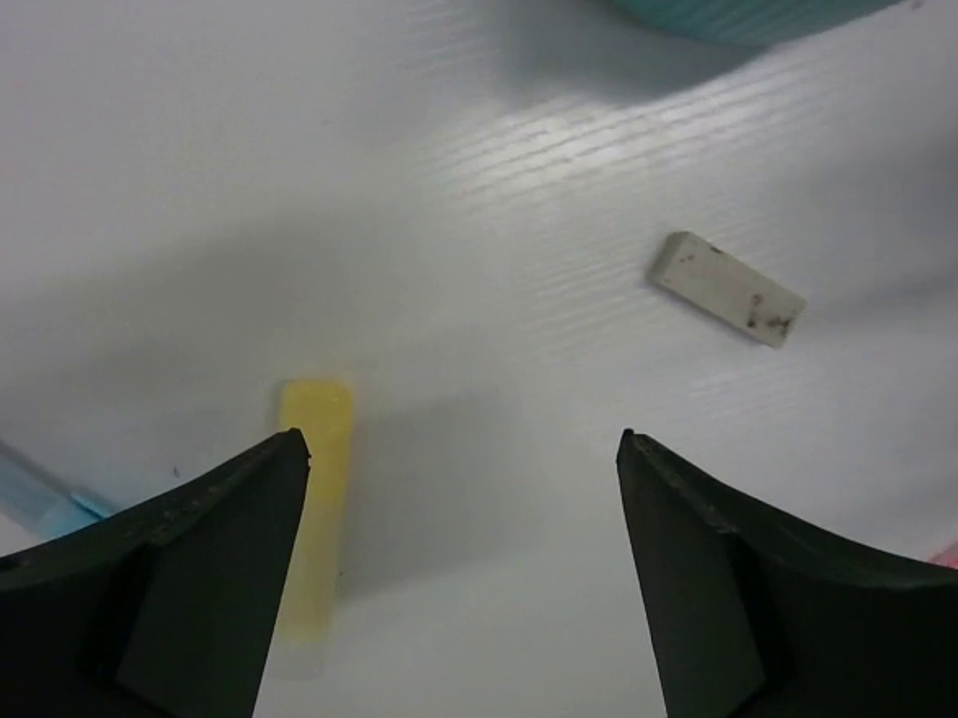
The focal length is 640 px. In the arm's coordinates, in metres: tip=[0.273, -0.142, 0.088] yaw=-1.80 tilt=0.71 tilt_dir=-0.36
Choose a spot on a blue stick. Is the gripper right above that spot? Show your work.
Blue stick: pixel (18, 474)
Spot straight below the gripper: (444, 380)
Offset right in the picture ≈ -0.147 m
Offset up in the picture ≈ -0.027 m
Picture right, in the arm's axes = (cos(yaw), sin(yaw)) = (cos(-1.80), sin(-1.80)) = (-0.227, -0.974)
Picture up, in the arm's axes = (-sin(yaw), cos(yaw)) = (0.974, -0.227)
Move = offset right × picture right + offset up × picture up = -0.147 × (-0.227, -0.974) + (-0.027) × (0.974, -0.227) = (0.007, 0.149) m
Goal = tip + move = (0.273, -0.142) + (0.007, 0.149) = (0.280, 0.007) m
Distance to move = √(0.007² + 0.149²) = 0.149 m
Lined up (within 0.02 m)? 0.149 ≥ 0.02, so no
